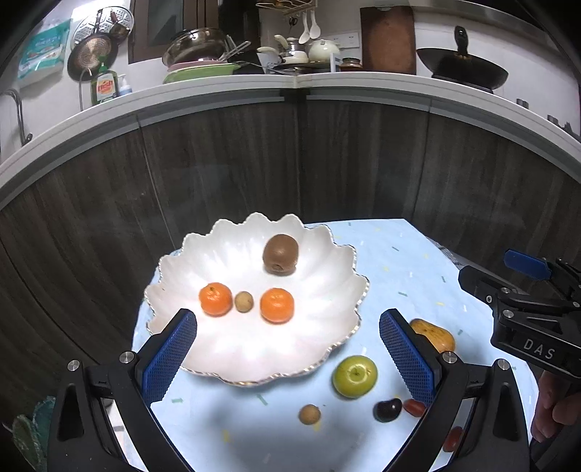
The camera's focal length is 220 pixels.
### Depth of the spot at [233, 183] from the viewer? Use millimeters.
545 millimeters

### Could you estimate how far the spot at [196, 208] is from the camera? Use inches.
19.5 inches

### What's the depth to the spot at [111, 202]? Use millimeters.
336 millimeters

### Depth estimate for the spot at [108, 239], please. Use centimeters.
35.6 centimeters

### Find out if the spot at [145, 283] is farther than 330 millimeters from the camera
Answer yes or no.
yes

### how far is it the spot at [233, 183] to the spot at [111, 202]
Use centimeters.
30.7 centimeters

